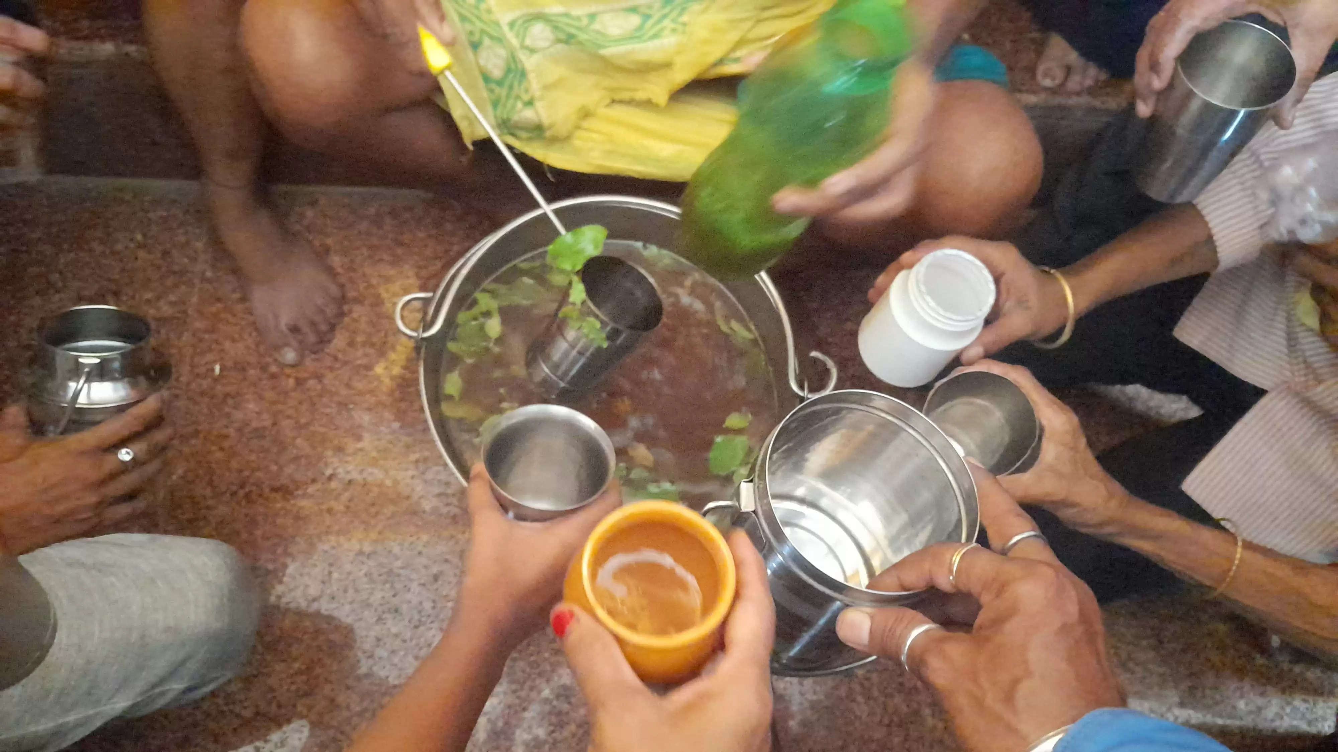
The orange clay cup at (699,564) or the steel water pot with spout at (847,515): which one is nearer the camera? the orange clay cup
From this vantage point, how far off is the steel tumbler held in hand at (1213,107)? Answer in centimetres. 60.2 cm
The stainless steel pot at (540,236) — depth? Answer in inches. 30.3 in
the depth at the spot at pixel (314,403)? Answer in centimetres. 76.2 cm
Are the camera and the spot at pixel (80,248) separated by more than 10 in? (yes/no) yes
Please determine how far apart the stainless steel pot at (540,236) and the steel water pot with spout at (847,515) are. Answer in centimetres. 33.0 cm
